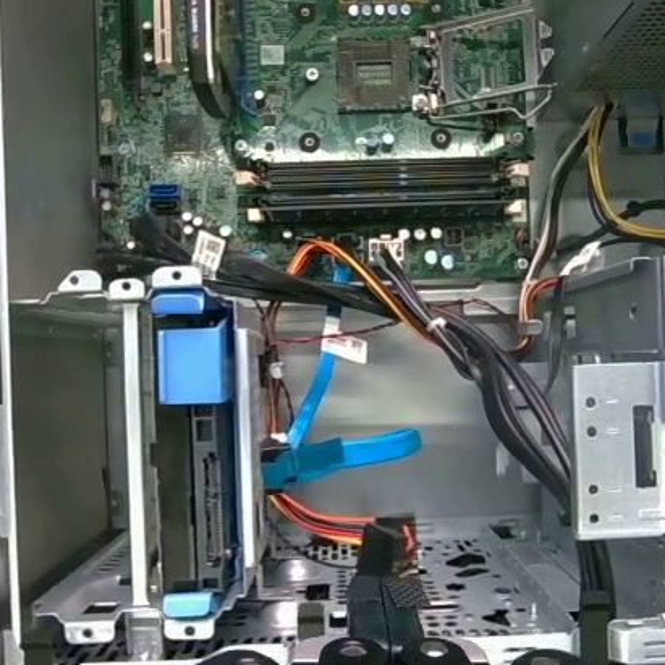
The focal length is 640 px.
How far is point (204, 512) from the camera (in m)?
0.228
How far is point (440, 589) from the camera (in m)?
0.292
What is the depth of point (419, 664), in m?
0.111
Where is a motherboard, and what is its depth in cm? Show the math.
Position in the image: (363, 112)
Endpoints: (101, 122), (528, 122)
Size in the image = 528 - 101 = 427 px
Actual size ≈ 24.1 cm
Depth = focal length × actual size / size in the image = 640 × 24.1 / 427 = 36.1 cm
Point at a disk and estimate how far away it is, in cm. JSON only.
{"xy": [196, 450], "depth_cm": 22.8}
